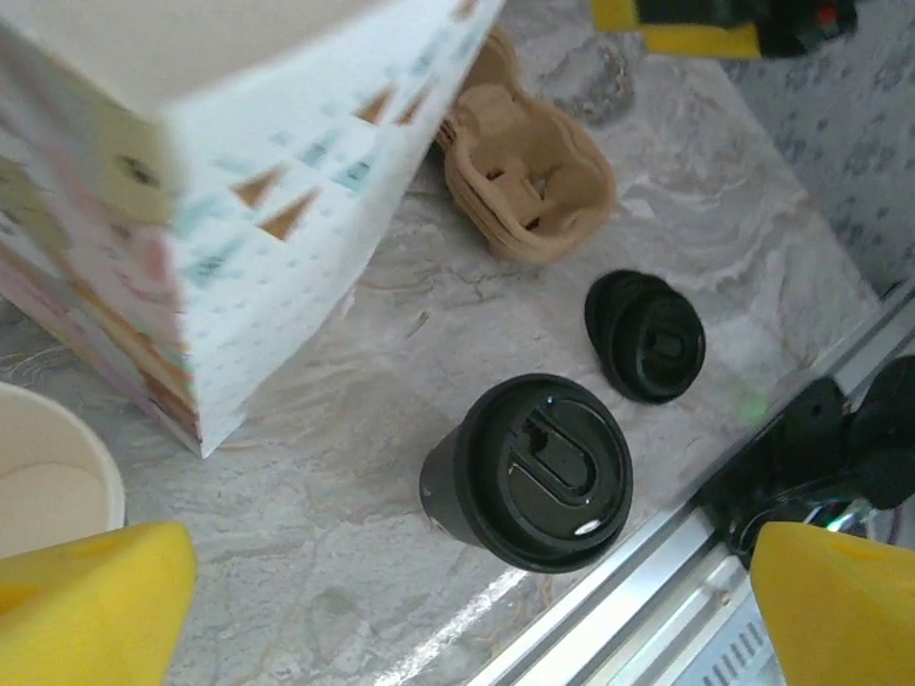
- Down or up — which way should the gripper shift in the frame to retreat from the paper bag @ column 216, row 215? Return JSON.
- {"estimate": "down"}
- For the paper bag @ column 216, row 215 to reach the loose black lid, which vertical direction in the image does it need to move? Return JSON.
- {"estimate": "down"}
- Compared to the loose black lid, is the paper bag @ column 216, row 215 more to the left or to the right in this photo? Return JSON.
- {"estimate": "left"}
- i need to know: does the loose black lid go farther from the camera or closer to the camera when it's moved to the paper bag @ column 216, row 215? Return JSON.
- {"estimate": "closer"}
